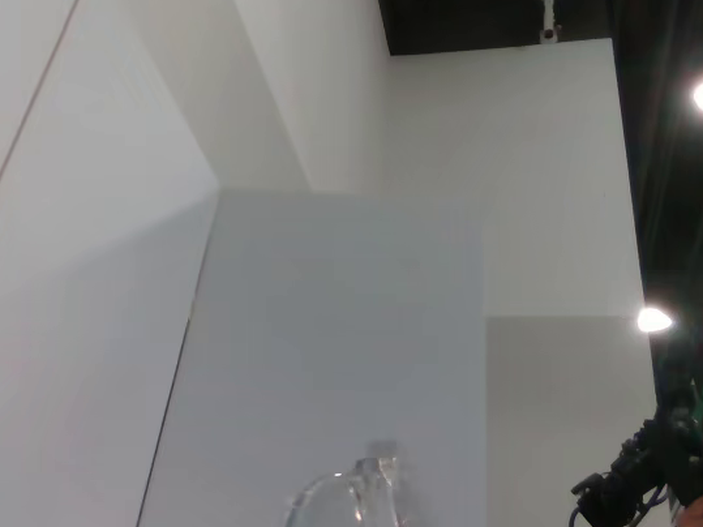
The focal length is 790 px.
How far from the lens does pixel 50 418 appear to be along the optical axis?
75.4 centimetres

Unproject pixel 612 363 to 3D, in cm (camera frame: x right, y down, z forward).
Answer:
(66.9, 25.6, 205.5)

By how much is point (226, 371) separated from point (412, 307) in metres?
0.26

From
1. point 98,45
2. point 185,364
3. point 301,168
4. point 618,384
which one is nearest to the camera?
point 98,45

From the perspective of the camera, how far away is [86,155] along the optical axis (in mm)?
841

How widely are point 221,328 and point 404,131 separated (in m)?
1.85

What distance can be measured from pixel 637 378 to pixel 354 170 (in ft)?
3.07

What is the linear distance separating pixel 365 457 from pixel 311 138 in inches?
39.90

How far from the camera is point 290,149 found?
1.64 metres

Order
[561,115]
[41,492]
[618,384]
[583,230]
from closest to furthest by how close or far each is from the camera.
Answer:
[41,492] → [618,384] → [583,230] → [561,115]

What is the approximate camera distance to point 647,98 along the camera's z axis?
4242 mm

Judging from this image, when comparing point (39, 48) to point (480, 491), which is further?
point (480, 491)

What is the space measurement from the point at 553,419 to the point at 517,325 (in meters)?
0.30

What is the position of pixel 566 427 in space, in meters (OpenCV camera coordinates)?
(0.535, 0.408, 1.992)

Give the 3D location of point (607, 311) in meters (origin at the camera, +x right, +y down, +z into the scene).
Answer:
(0.688, 0.129, 2.157)

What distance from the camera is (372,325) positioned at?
1034mm

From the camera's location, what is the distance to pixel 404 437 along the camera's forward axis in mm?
937

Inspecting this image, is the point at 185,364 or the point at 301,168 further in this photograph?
the point at 301,168

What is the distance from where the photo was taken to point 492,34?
294.8 centimetres

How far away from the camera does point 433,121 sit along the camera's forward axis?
278.4 cm

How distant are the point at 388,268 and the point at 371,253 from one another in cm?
3.5

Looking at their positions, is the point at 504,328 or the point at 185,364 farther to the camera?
the point at 504,328

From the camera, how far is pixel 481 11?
2.97m
